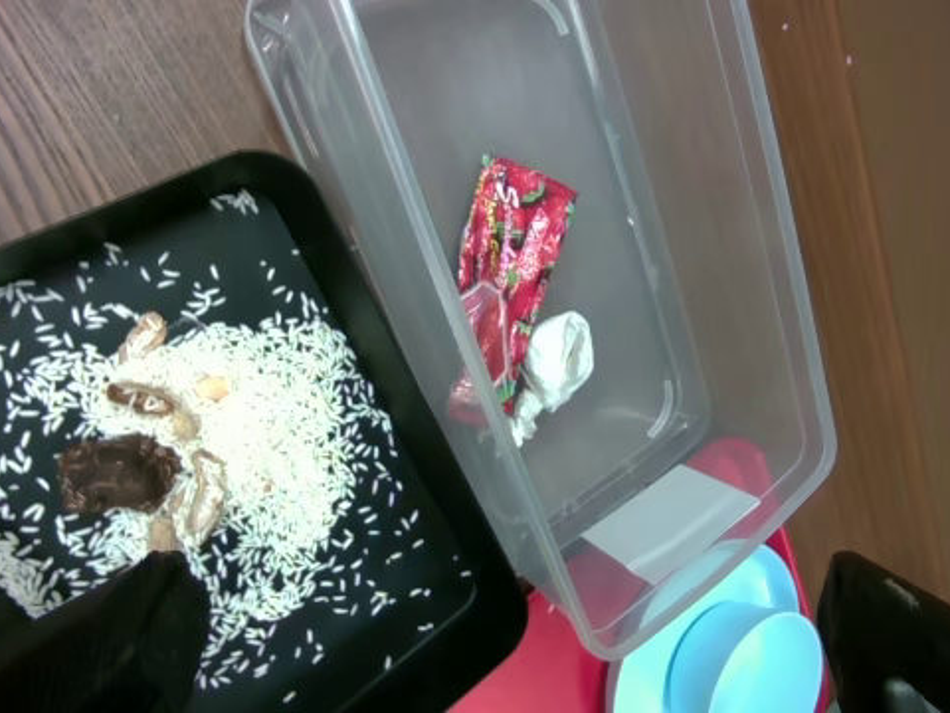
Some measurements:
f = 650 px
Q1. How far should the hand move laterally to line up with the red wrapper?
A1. right 0.5 centimeters

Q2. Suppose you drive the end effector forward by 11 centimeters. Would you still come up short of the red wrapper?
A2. yep

